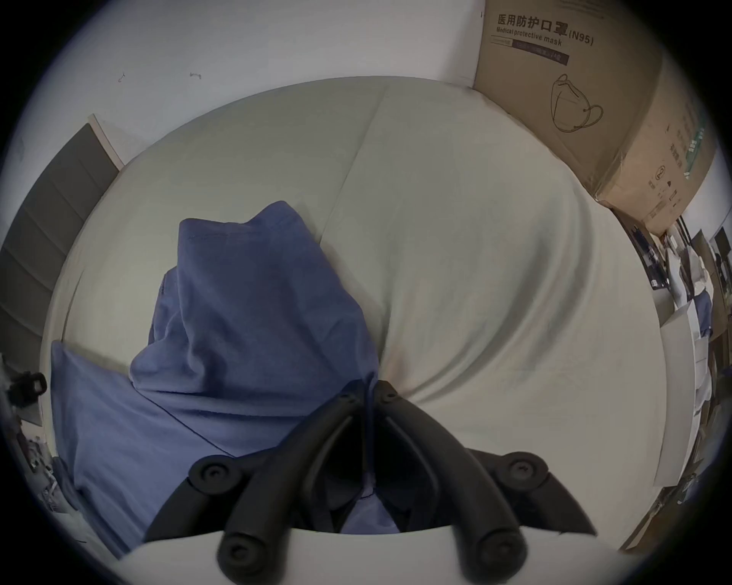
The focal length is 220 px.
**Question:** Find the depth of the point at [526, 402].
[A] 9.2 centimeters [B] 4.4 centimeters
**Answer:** A

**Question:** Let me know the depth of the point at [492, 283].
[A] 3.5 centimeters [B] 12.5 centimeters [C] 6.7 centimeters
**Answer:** B

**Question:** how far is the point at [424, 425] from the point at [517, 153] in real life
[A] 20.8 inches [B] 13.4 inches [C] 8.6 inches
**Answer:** B

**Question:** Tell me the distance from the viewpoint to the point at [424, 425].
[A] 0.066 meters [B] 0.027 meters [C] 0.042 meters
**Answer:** A

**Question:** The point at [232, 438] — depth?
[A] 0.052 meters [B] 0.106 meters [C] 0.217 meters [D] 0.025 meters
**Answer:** B

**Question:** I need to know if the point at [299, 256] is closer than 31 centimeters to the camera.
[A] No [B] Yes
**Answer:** B

